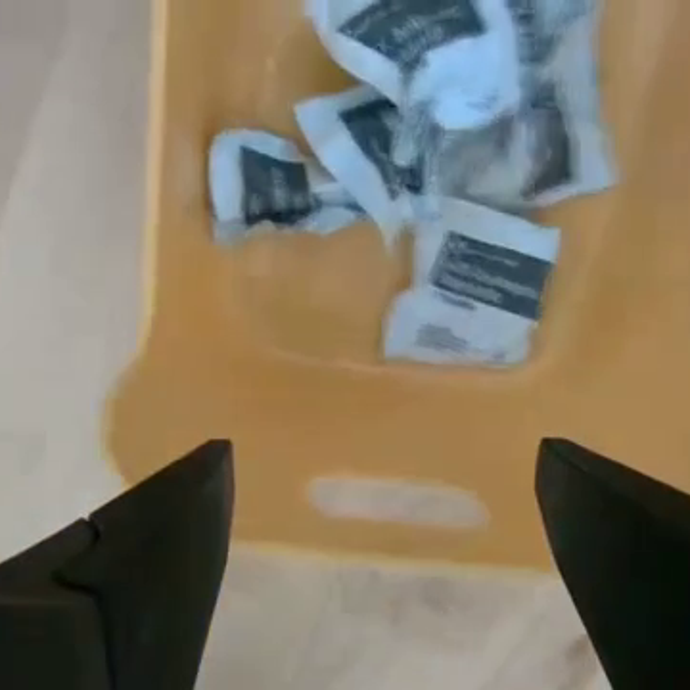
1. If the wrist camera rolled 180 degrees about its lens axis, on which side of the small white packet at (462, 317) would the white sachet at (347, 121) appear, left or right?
right
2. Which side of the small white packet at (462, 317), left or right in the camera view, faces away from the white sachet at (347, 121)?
right
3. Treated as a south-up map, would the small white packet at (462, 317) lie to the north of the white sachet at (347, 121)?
yes
